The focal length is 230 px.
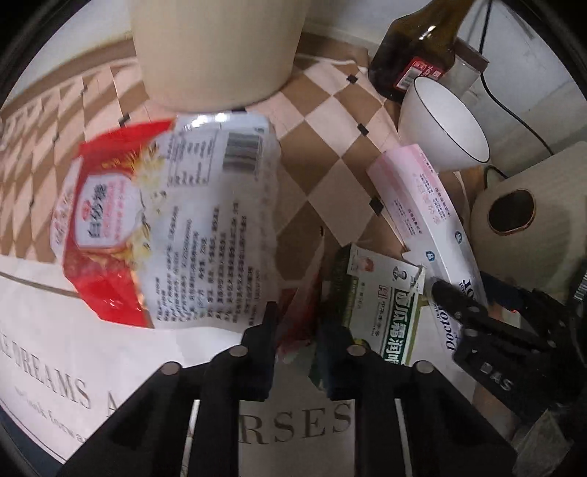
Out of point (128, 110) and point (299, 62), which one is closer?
point (128, 110)

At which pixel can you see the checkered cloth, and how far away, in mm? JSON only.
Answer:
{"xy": [323, 147], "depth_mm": 210}

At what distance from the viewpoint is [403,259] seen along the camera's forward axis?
0.20m

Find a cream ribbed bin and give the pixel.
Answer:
(220, 48)

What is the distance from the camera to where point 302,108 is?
8.55 inches

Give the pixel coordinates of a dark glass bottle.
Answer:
[415, 48]

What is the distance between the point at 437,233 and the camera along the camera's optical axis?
0.583 feet

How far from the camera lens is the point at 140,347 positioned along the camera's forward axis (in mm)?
138

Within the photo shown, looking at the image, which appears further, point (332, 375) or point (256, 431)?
point (256, 431)

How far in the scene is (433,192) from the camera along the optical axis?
187 millimetres

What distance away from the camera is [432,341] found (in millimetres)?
186

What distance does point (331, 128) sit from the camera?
0.22m

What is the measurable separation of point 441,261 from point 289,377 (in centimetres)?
16.4

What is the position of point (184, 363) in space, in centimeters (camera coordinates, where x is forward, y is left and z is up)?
(14.4, 8.4, -9.0)

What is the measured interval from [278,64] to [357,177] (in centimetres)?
14.2

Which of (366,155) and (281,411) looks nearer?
(281,411)

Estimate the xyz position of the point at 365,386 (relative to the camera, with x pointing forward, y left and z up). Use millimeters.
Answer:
(61, -24, -45)

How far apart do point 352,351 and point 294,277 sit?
0.310ft

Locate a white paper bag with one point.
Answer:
(110,367)

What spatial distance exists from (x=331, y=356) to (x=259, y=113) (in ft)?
0.74

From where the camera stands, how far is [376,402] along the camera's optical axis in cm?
5.3
